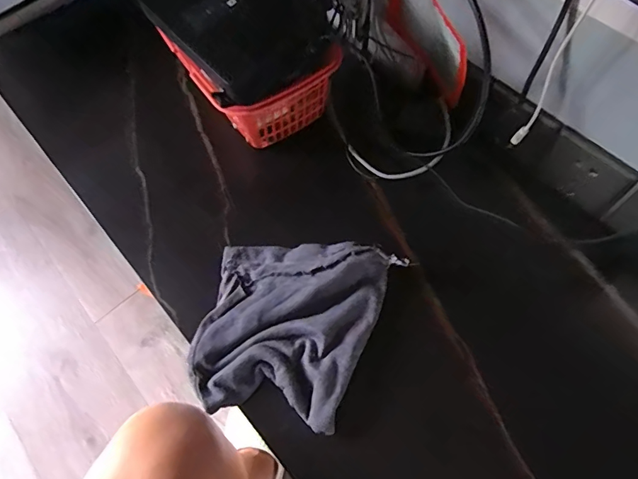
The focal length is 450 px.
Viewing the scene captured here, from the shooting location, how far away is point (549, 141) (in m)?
0.461

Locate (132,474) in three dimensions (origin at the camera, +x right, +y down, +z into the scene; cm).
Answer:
(-13.9, 17.5, 33.1)

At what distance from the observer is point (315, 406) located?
1.274 feet

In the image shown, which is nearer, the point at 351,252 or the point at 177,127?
the point at 351,252

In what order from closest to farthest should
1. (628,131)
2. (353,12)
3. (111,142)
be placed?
(628,131) < (353,12) < (111,142)

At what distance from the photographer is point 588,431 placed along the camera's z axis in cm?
45.3

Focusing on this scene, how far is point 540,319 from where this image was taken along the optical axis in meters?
0.498

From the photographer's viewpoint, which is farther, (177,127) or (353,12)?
(177,127)

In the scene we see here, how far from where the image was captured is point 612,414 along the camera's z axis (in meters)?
0.444

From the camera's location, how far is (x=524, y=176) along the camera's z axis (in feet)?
1.567

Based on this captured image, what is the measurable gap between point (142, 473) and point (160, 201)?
1.356 feet

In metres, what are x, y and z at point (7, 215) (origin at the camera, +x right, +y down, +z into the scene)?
(-0.688, -0.053, 0.983)

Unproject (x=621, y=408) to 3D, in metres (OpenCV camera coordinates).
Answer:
(0.300, 0.167, 0.441)

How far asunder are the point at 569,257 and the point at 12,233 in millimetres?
1063

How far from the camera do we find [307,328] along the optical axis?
1.366ft

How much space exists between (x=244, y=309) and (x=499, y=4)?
0.380m

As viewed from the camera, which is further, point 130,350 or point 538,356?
point 130,350

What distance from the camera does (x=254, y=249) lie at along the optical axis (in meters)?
0.470

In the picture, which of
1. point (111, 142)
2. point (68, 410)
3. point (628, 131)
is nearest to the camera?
point (628, 131)

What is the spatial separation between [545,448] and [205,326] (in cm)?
37.5

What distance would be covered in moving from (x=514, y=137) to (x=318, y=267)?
0.248m

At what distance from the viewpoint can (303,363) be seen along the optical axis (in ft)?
1.335

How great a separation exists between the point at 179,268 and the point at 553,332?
1.739 ft
